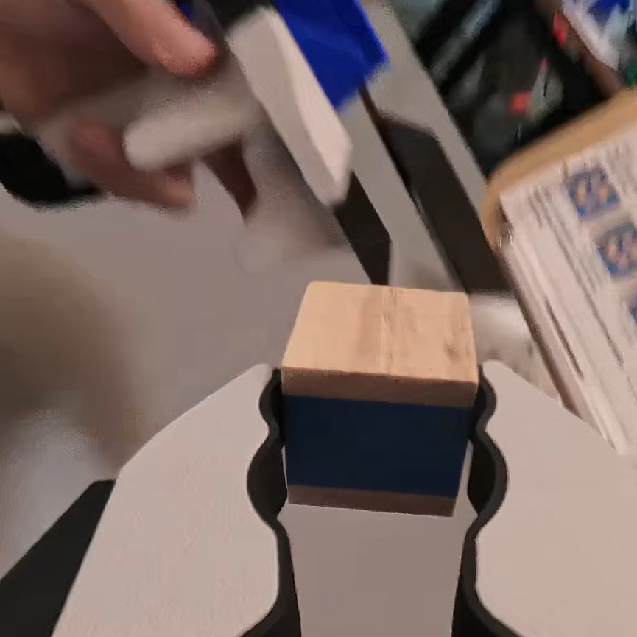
<question>Who's farther from the camera here, the wooden cube located at (378, 418) or pixel (452, 156)?</question>
<answer>pixel (452, 156)</answer>
<question>Is the camera more than 5 centimeters away from pixel (182, 446)? Answer yes or no.</question>
<answer>yes</answer>
<question>I need the actual distance from the wooden cube located at (378, 418) to pixel (443, 404), not the on-screen one.</question>
<answer>about 1.4 centimeters</answer>
